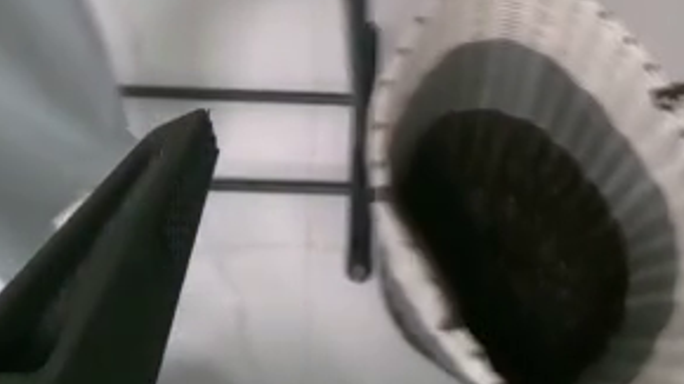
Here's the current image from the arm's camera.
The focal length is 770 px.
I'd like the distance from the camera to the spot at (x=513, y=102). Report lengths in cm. about 102.8 cm
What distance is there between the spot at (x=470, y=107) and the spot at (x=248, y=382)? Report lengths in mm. about 503 mm
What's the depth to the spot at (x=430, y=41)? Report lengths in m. about 0.811 m
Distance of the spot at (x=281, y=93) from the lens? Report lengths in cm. about 122.3 cm
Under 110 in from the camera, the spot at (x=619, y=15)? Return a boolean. true
